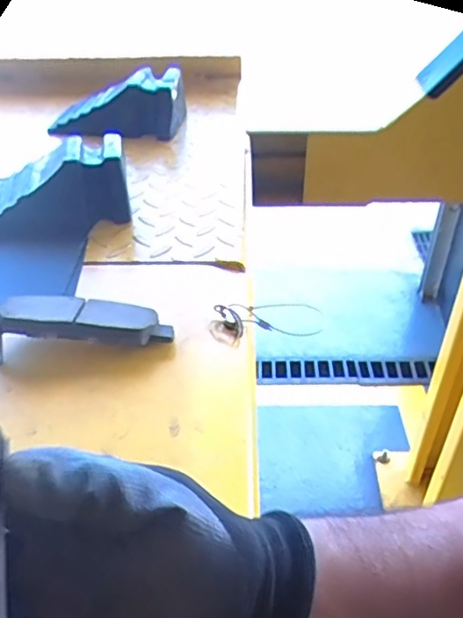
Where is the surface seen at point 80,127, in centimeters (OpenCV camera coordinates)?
(-20.1, -24.2, 78.3)

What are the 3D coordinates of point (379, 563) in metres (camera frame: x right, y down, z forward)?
(0.070, 0.121, 0.271)

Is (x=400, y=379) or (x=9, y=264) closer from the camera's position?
(x=9, y=264)

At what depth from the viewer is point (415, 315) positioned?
7.387 ft

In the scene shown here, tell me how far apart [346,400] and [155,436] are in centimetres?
171.2

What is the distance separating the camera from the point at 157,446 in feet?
1.253

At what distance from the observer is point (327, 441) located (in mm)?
1786

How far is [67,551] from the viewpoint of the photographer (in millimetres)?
222

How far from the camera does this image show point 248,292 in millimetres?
548

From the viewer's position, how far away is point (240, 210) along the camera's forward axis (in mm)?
620

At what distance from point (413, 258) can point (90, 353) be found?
7.626ft

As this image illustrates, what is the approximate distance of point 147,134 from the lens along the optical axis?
0.789 m

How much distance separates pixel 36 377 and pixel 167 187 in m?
0.309

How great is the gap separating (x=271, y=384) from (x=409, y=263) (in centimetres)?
102.1

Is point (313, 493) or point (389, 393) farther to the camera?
point (389, 393)

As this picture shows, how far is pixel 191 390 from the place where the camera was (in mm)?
417

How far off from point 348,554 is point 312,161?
98.7 centimetres

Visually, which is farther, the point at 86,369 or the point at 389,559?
the point at 86,369

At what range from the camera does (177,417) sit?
1.304 feet

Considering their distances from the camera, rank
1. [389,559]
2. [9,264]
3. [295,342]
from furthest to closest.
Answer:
1. [295,342]
2. [9,264]
3. [389,559]

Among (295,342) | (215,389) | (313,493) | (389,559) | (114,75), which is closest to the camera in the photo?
(389,559)

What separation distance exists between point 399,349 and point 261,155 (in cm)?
132.2

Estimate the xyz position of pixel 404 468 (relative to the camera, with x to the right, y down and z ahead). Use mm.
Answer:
(506, 465, 1668)
